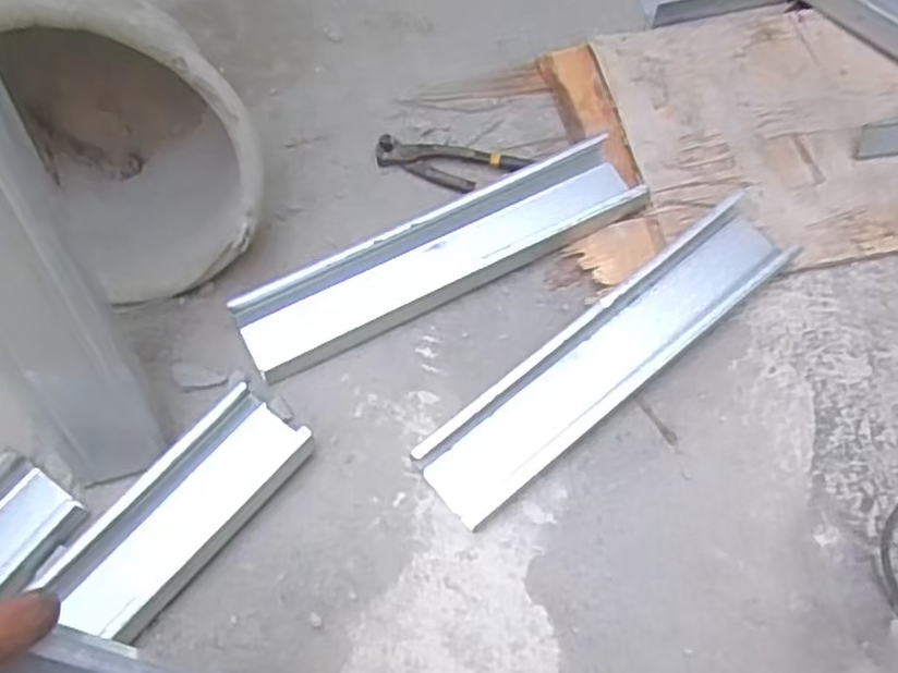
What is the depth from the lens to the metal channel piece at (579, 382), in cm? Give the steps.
Edge pixels: (437, 494), (756, 225)
True size parallel to the image plane ≈ 35.2 cm
Size in the image = √((756 - 437)² + (494 - 225)²) = 417 px
Focal length ≈ 790 px
Distance = focal length · true size / size in the image = 790 · 35.2 / 417 = 66.7 cm
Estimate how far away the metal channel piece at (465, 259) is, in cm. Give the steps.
Edge pixels: (246, 346), (619, 174)
True size parallel to the image plane ≈ 37.0 cm
Size in the image = √((619 - 246)² + (346 - 174)²) = 411 px
Distance = focal length · true size / size in the image = 790 · 37.0 / 411 = 71.1 cm
